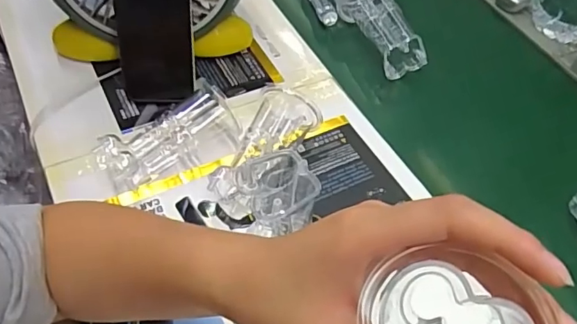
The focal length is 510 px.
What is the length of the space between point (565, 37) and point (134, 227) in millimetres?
666

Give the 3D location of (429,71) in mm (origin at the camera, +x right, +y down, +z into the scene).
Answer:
(180, -115, 654)

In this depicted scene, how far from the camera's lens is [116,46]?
591 millimetres

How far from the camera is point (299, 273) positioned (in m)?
0.22

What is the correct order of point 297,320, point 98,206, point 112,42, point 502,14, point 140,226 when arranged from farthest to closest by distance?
point 502,14 > point 112,42 > point 98,206 > point 140,226 > point 297,320

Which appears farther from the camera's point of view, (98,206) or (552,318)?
(98,206)

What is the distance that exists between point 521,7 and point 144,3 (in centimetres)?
53.1

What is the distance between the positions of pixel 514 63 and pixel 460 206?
0.60 m

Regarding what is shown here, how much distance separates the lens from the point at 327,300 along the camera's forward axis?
208mm

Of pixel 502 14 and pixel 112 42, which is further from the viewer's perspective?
pixel 502 14

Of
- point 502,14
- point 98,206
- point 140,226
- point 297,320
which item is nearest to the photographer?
point 297,320

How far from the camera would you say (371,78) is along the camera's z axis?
0.65 meters

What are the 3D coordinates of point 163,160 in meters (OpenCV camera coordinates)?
(-0.124, -0.001, 0.510)

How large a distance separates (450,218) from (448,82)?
0.51m

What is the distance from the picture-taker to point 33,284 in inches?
13.22

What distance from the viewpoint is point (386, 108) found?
64.9cm

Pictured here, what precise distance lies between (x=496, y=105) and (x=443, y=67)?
86 mm

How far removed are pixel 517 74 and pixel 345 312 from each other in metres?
0.60

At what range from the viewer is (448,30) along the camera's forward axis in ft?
2.25

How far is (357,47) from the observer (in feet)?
2.27

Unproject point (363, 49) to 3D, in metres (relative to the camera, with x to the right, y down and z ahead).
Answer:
(0.100, -0.149, 0.681)

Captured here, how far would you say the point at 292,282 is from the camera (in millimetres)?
218
